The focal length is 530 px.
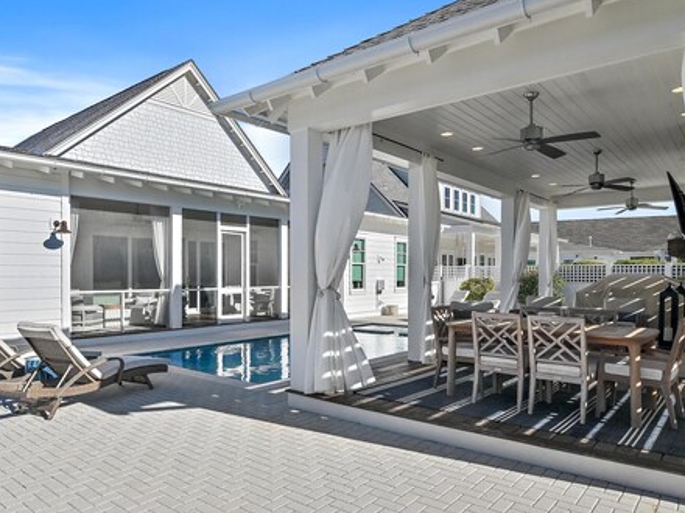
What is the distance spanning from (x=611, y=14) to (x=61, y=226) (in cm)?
911

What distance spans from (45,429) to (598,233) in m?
33.4

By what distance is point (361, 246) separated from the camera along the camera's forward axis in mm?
17287

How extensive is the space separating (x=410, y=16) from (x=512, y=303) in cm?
612

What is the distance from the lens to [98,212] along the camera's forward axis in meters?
13.4

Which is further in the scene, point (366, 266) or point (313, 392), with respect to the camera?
point (366, 266)

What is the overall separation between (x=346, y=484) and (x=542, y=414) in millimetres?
2526

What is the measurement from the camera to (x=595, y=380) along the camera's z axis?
558 cm

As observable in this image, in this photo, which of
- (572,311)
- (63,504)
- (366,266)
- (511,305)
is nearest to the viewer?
(63,504)

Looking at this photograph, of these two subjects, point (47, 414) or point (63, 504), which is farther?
point (47, 414)

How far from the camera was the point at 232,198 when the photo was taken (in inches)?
513

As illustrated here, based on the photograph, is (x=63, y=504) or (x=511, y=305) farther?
(x=511, y=305)

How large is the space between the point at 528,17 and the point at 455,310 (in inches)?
167

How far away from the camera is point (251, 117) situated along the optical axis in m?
6.27

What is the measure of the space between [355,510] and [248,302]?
1063 cm

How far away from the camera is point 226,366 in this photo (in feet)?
31.3

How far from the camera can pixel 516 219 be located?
11392mm

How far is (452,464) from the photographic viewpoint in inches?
175

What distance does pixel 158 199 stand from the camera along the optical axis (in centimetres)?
1143

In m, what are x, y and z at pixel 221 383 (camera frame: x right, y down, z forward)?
(-1.73, 1.81, 7.41)

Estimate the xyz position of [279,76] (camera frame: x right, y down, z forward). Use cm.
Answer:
(-70, -197, 579)

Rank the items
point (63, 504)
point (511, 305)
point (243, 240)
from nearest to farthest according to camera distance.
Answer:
point (63, 504) < point (511, 305) < point (243, 240)

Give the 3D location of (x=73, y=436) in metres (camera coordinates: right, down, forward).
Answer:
(-2.62, 1.75, 4.95)
